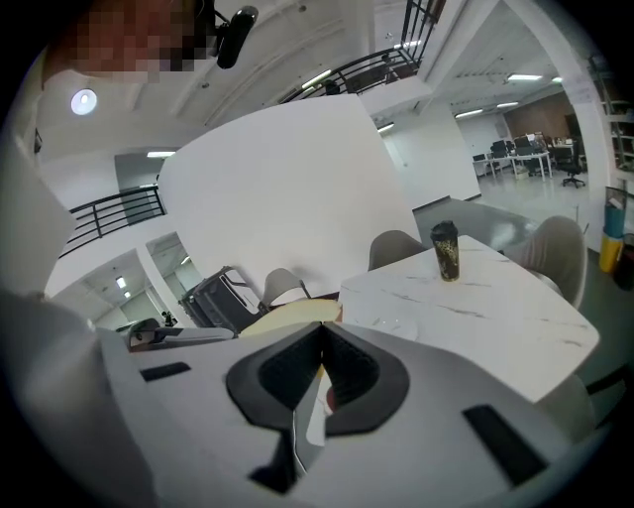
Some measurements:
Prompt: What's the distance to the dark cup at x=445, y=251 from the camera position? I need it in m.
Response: Looks like 0.39 meters.

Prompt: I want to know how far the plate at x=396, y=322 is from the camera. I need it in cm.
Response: Maybe 41 centimeters.

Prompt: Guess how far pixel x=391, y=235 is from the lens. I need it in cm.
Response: It's 98 centimeters away.

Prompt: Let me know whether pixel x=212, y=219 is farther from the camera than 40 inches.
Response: Yes.

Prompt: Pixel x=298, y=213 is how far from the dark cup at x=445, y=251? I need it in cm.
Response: About 153 centimeters apart.

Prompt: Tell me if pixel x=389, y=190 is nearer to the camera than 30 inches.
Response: No.

